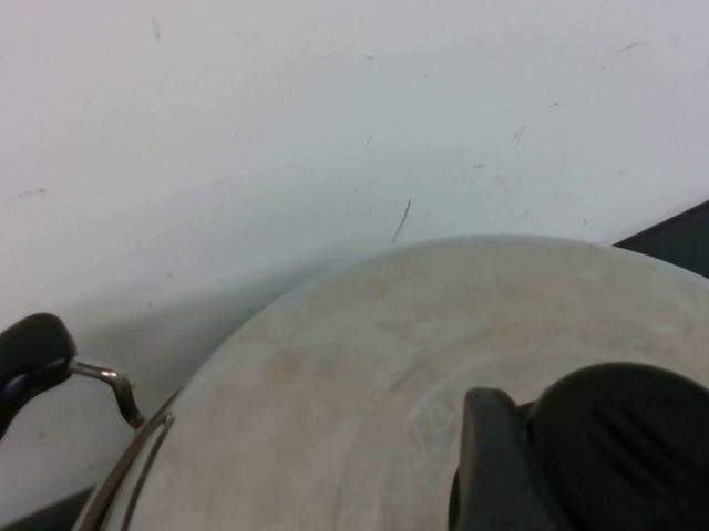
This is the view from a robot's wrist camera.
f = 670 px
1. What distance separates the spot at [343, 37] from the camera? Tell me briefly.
The z-distance from the camera to the spot at [343, 37] is 25.6 centimetres.
